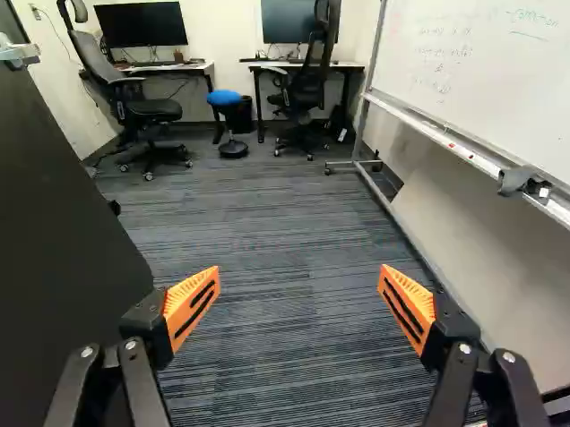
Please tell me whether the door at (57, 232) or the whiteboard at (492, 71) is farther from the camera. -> The whiteboard.
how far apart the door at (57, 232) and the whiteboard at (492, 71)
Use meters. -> The distance is about 1.491m.
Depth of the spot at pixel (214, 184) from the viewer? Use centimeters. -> It's 193.8cm away.
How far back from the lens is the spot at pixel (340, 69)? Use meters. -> Around 2.316m.
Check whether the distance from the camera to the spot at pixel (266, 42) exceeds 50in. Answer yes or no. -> Yes.
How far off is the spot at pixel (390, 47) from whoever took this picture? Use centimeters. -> It's 135.3cm away.
